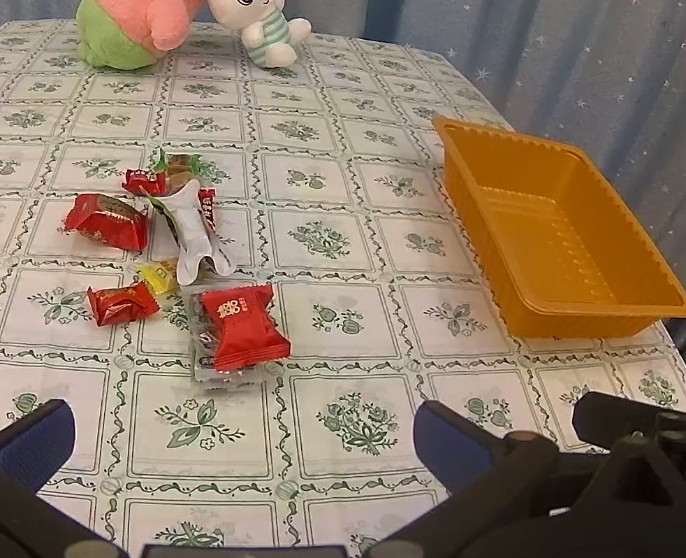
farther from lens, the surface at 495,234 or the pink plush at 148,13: The pink plush at 148,13
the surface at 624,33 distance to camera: 0.83 meters
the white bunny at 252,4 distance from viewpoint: 0.59 meters
